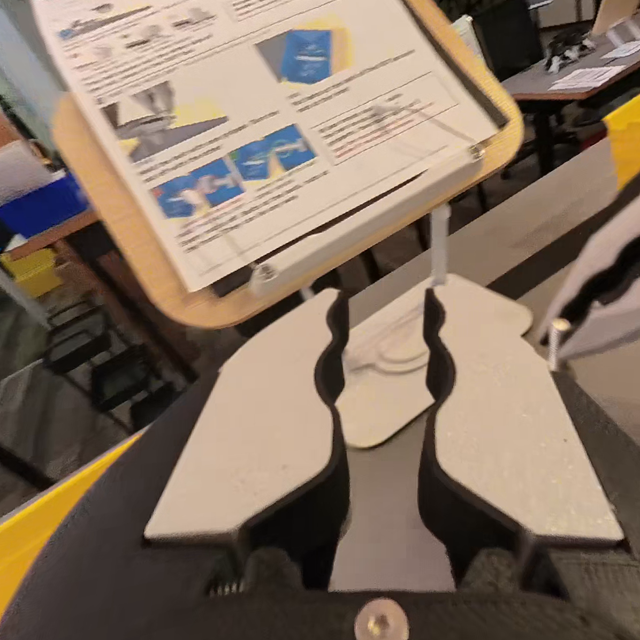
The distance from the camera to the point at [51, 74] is 131.4 in.
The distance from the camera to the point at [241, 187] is 13.7 in.
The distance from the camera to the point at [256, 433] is 3.2 in.
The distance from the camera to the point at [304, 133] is 14.1 in.
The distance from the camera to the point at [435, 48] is 14.8 in.
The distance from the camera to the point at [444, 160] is 12.9 in.
